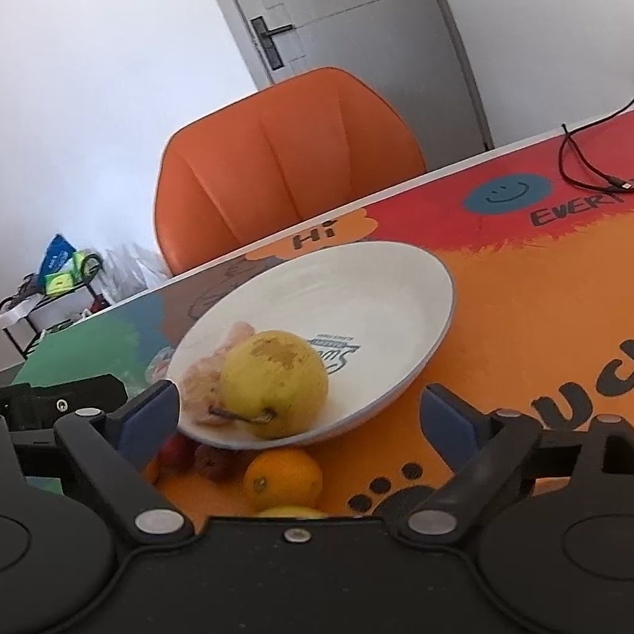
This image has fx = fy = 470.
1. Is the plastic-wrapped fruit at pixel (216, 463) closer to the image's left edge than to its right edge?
Yes.
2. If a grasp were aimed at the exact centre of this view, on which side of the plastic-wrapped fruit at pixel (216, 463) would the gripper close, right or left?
Right.
